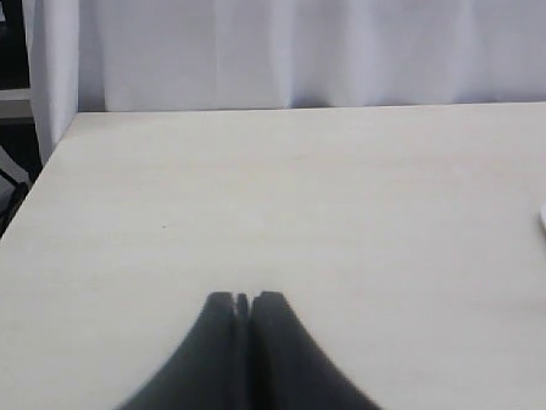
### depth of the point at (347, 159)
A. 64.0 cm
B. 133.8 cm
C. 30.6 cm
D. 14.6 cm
A. 64.0 cm

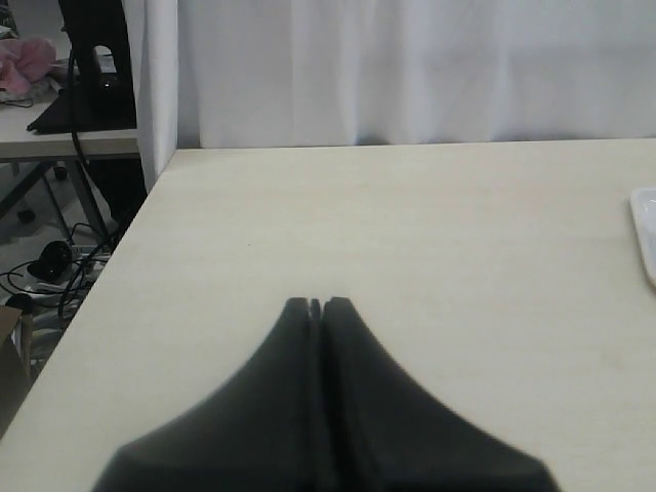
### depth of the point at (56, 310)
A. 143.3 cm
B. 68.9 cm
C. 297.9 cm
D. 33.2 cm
A. 143.3 cm

